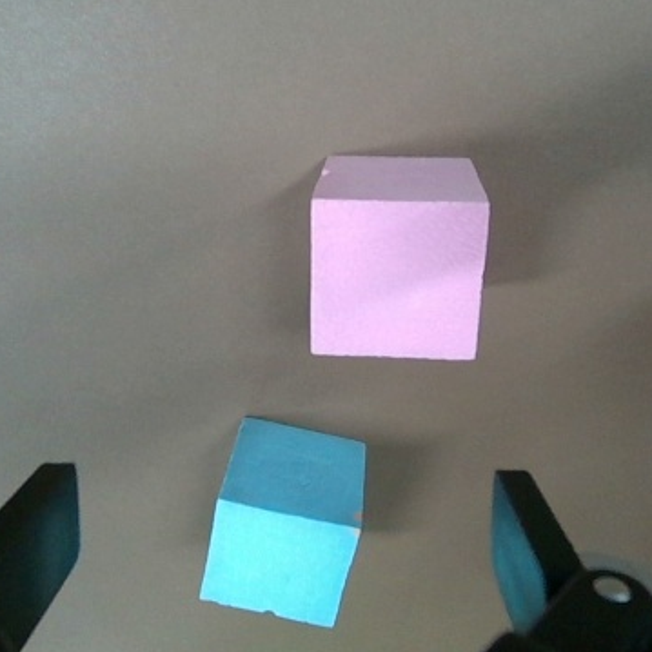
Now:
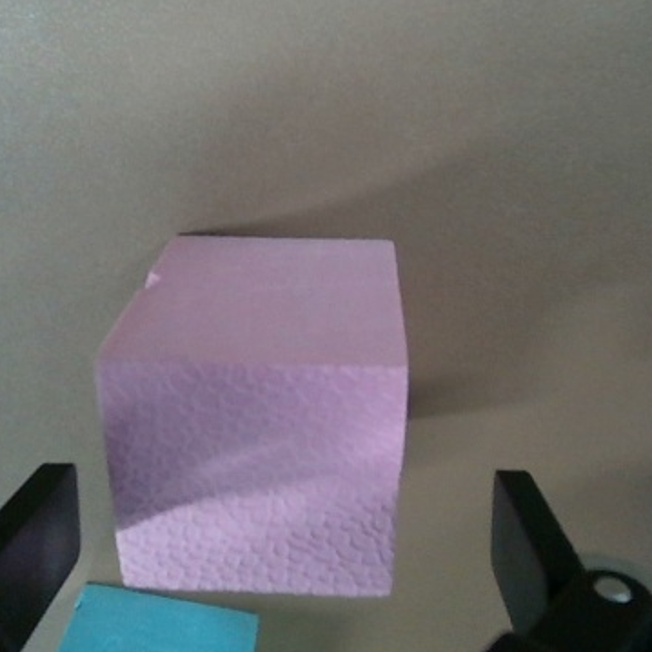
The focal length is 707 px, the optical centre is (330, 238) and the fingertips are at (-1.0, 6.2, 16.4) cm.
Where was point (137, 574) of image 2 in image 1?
[321, 344]
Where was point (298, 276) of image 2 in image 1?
[416, 171]
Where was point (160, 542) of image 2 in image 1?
[337, 319]
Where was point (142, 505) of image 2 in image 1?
[329, 294]
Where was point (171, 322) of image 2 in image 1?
[348, 187]
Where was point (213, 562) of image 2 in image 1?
[368, 333]
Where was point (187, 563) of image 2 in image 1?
[352, 335]
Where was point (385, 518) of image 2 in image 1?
[473, 301]
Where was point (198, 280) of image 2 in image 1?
[357, 172]
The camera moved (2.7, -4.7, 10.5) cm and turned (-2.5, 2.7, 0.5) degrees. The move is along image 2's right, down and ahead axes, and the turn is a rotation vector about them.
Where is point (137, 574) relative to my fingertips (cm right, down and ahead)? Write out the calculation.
In image 1: (321, 344)
Lens distortion: small
Without the rotation = (321, 344) rotated by (2.5, -2.7, -0.5) degrees = (289, 313)
Parallax in y = 313 - 574 = -261 px
Pixels from centre = 313 - 238 = 75 px
Depth = (focal length * move down - pixels from centre * move ahead) / parallax = (707 * (-4.7) - 75 * 10.5) / (-261) = (-3322.9 - 787.5) / (-261) = -4110.4 / (-261) = 15.7 cm
Right of the camera = (x - centre x) * depth / focal length = (137 - 330) * 15.7 / 707 = -4.3 cm
Down from the camera = (y - centre y) * depth / focal length = (574 - 238) * 15.7 / 707 = 7.5 cm
From the fingertips = (right, down, depth) - fingertips = (-4.3, 7.5, 15.7) - (-1.0, 6.2, 16.4) = (-3.3, 1.3, -0.7) cm
Would closing now pinch that exact spot? maybe
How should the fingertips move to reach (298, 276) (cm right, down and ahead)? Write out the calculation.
In image 1: (416, 171)
Lens distortion: small
Without the rotation = (416, 171) rotated by (2.5, -2.7, -0.5) degrees = (382, 139)
Parallax in y = 139 - 276 = -137 px
Pixels from centre = 139 - 238 = -99 px
Depth = (focal length * move down - pixels from centre * move ahead) / parallax = (707 * (-4.7) - (-99) * 10.5) / (-137) = (-3322.9 - (-1039.5)) / (-137) = -2283.4 / (-137) = 16.7 cm
Right of the camera = (x - centre x) * depth / focal length = (298 - 330) * 16.7 / 707 = -0.8 cm
Down from the camera = (y - centre y) * depth / focal length = (276 - 238) * 16.7 / 707 = 0.9 cm
From the fingertips = (right, down, depth) - fingertips = (-0.8, 0.9, 16.7) - (-1.0, 6.2, 16.4) = (0.2, -5.3, 0.3) cm
Would closing now pinch that exact spot? no
